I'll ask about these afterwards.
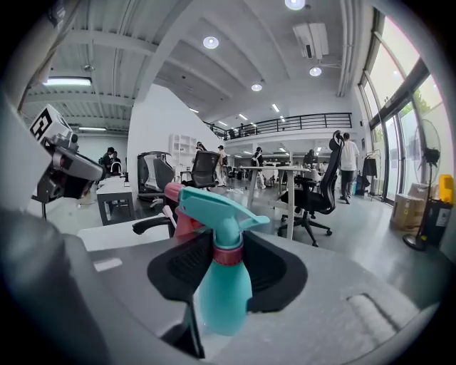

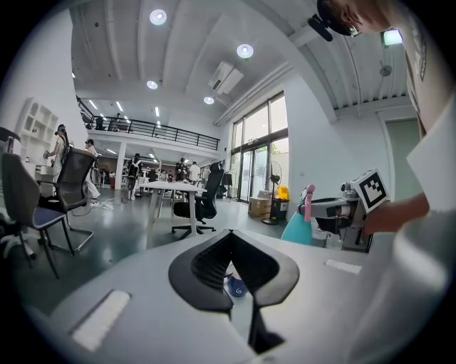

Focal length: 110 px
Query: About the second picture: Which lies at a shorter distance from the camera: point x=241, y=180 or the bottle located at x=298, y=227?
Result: bottle located at x=298, y=227
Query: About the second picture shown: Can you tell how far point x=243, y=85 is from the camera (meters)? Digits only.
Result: 3.81
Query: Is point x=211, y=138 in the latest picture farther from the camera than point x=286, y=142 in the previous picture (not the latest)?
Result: Yes.
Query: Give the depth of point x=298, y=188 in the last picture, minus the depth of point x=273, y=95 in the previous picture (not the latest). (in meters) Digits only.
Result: -2.65
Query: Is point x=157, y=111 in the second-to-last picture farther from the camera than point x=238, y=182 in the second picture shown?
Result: No.
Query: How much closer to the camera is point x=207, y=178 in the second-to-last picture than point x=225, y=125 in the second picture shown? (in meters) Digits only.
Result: 4.24
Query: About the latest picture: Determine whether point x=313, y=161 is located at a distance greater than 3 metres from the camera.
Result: No.
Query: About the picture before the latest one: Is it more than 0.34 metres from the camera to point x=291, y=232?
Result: Yes.
